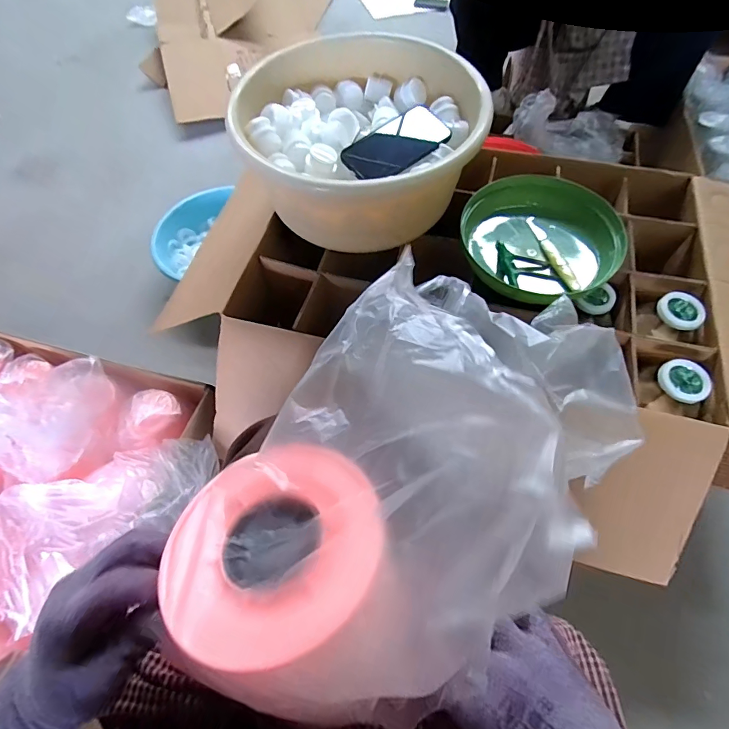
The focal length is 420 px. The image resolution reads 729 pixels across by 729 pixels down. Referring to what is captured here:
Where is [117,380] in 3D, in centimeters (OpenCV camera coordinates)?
(-41.2, 2.7, 70.0)

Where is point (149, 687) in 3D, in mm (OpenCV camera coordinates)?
(-165, 248, 322)

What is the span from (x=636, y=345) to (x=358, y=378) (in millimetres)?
477

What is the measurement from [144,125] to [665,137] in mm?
1783

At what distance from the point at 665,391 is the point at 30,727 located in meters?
0.669

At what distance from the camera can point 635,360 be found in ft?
1.795

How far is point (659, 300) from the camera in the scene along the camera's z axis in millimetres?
588

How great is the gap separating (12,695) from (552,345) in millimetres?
475

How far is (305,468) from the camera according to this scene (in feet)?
0.819

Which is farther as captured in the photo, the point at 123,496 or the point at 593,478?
the point at 123,496

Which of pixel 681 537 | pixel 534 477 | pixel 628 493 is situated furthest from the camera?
pixel 628 493

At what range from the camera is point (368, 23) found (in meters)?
1.890

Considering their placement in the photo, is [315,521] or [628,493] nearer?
[315,521]

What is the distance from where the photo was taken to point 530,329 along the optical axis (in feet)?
1.299

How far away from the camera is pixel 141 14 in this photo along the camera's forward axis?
1949 mm

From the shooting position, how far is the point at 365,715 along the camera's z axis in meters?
0.246

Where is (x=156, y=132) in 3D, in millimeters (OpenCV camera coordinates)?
(-818, -915, 1651)

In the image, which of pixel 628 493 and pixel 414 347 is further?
pixel 628 493

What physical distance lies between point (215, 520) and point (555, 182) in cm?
63.3

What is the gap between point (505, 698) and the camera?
0.823 feet

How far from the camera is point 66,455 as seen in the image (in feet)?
2.014

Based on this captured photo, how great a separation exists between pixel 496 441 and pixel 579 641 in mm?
317

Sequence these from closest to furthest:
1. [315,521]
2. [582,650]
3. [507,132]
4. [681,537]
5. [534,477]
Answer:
[534,477] → [315,521] → [582,650] → [681,537] → [507,132]
